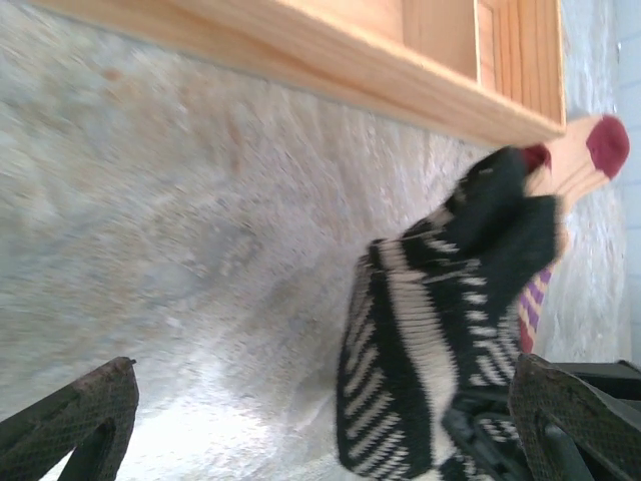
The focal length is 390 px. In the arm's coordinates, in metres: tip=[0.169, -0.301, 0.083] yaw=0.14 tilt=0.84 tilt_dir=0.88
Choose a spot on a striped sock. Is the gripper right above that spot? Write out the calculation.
Striped sock: pixel (432, 340)
Going straight down, the gripper lands at: (199, 333)
Gap right in the picture ≈ 0.035 m
Gap up in the picture ≈ 0.005 m
Picture right, in the arm's axes = (cos(yaw), sin(yaw)) = (cos(0.14), sin(0.14)) = (0.990, 0.140)
Picture up, in the arm's axes = (-sin(yaw), cos(yaw)) = (-0.140, 0.990)
Move = gap right × picture right + gap up × picture up = 0.035 × (0.990, 0.140) + 0.005 × (-0.140, 0.990) = (0.034, 0.010) m
New position = tip + move = (0.169, -0.301) + (0.034, 0.010) = (0.203, -0.291) m
Length of the move = √(0.034² + 0.010²) = 0.035 m
Lined up (within 0.02 m)? 0.035 ≥ 0.02, so no
